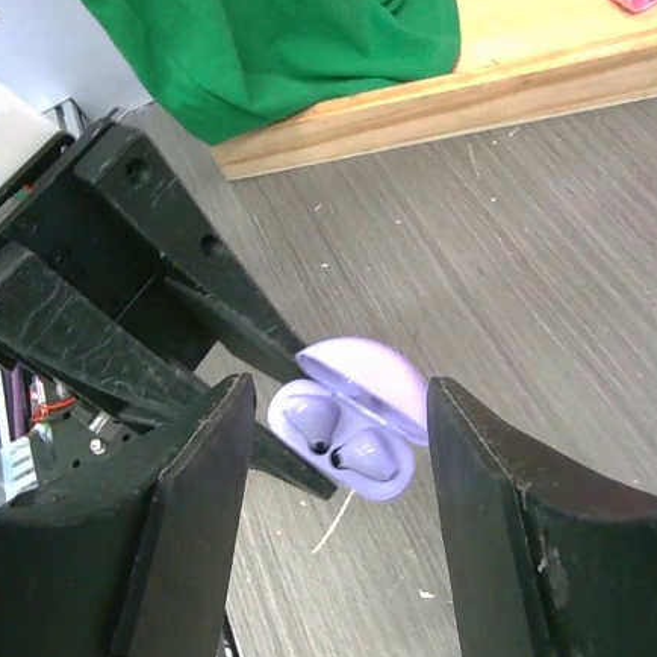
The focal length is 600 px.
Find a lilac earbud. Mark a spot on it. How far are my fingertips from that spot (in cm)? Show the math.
Where the fingertips would meet: at (338, 388), depth ≈ 14.9 cm
Lilac earbud: at (311, 415), depth ≈ 18.3 cm
Forward = object depth - fingertip depth = 18.3 - 14.9 = 3.4 cm
Right of the fingertips ≈ -0.9 cm
Down from the fingertips ≈ 1.2 cm
Total distance = sqrt(forward^2 + right^2 + down^2) = sqrt(3.4^2 + (-0.9)^2 + 1.2^2) = 3.7 cm
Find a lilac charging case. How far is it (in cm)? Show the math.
Position in the image: (364, 386)
Opposite edges: (324, 473), (390, 349)
Size in the image = sqrt((390 - 324)^2 + (473 - 349)^2) = 140 px
True size ≈ 4.2 cm
Depth = focal length * true size / size in the image = 600 * 4.2 / 140 = 18.0 cm
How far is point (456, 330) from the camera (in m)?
0.406
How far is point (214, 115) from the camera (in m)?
0.425
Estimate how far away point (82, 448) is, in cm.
42.3
